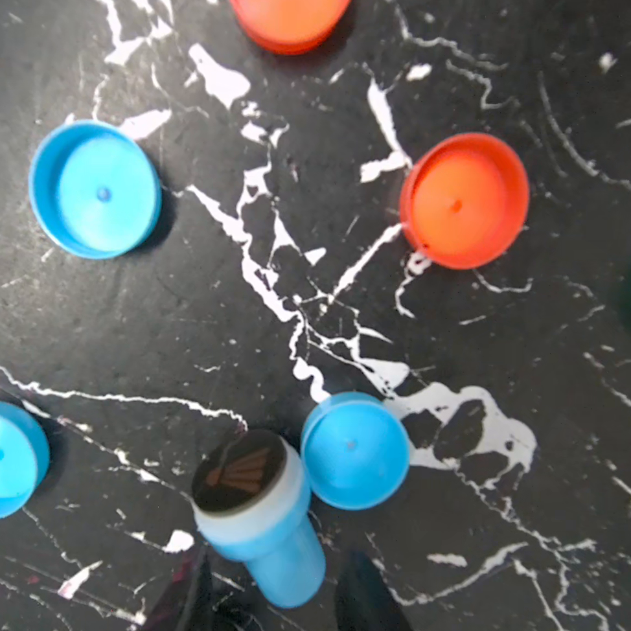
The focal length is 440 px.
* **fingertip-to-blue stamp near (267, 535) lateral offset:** left by 0.003 meters
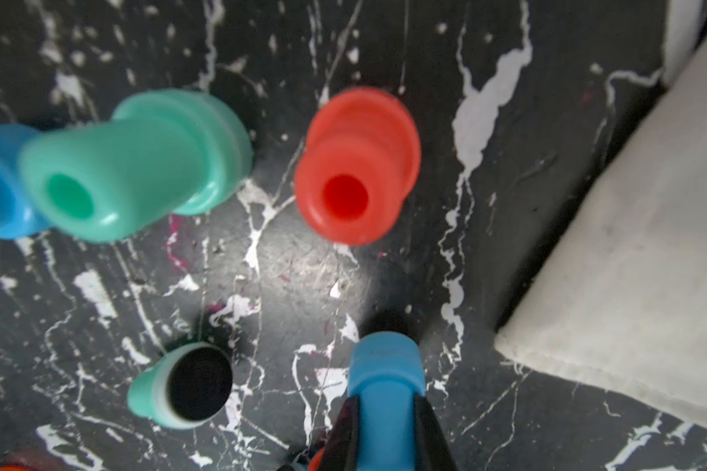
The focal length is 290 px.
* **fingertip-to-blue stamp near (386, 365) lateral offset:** left by 0.002 meters
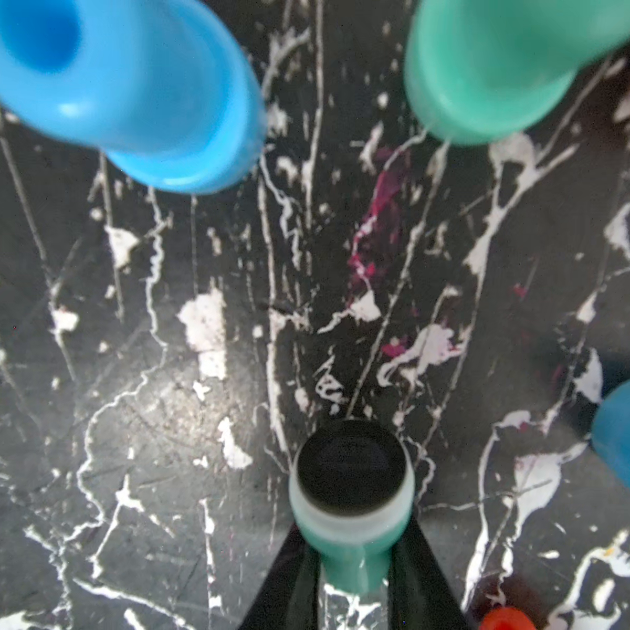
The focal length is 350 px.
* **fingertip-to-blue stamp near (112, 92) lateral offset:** left by 0.024 meters
